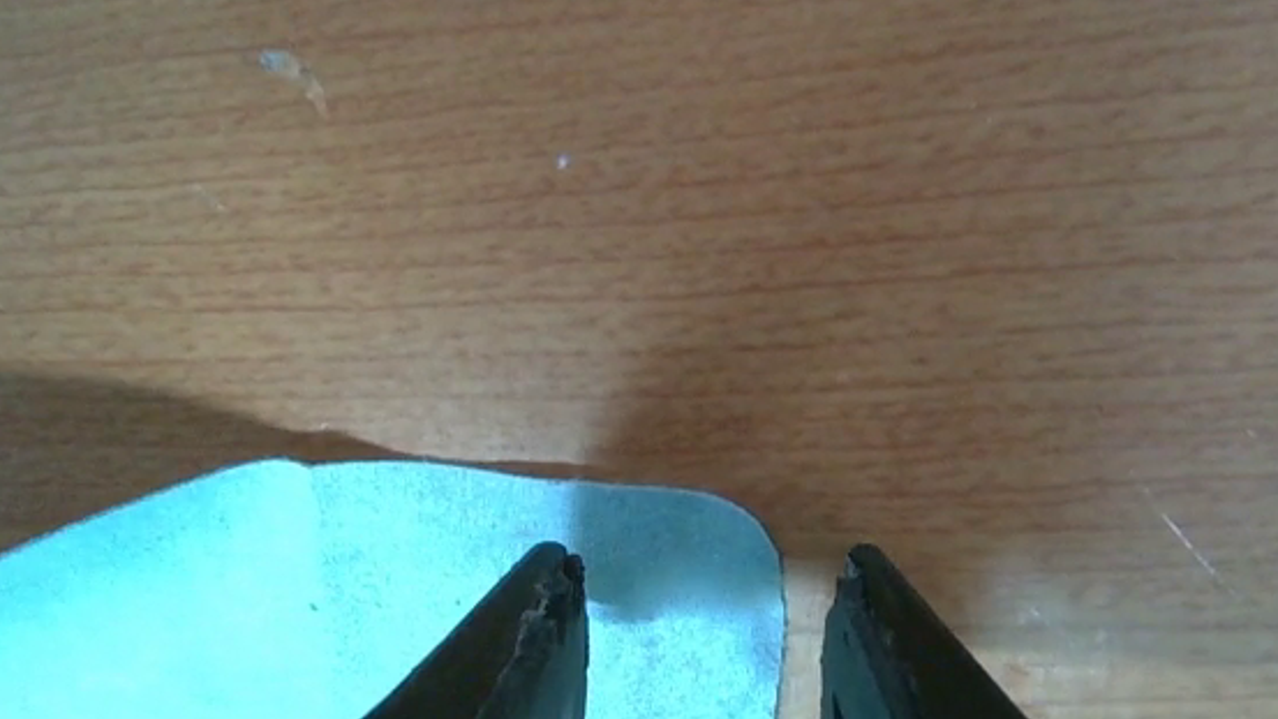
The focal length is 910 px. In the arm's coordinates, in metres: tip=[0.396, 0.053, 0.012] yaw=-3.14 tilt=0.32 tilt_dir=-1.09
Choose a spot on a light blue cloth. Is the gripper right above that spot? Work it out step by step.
Light blue cloth: at (169, 650)
Going straight down, the gripper lands at: (712, 565)
Gap right in the picture: about -0.069 m
Gap up in the picture: about -0.017 m
Picture right, in the arm's axes = (cos(yaw), sin(yaw)) = (cos(-3.14), sin(-3.14)) = (-1.000, -0.002)
Picture up, in the arm's axes = (-sin(yaw), cos(yaw)) = (0.002, -1.000)
Move = gap right * picture right + gap up * picture up = -0.069 * (-1.000, -0.002) + (-0.017) * (0.002, -1.000) = (0.069, 0.017) m
Goal = tip + move = (0.396, 0.053) + (0.069, 0.017) = (0.465, 0.070) m
Length of the move = sqrt(0.069^2 + 0.017^2) = 0.071 m
Lined up (within 0.02 m)? 0.071 >= 0.02, so no
